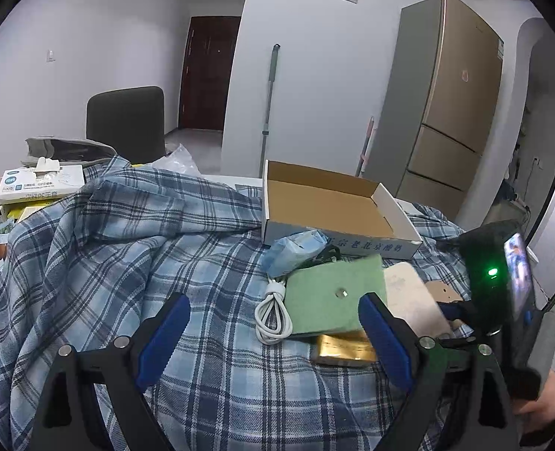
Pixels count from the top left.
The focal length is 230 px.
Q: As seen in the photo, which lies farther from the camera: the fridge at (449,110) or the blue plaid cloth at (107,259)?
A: fridge
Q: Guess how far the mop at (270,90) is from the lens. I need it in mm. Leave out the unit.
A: 1138
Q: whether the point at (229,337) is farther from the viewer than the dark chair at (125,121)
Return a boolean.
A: false
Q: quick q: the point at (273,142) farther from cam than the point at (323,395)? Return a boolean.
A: true
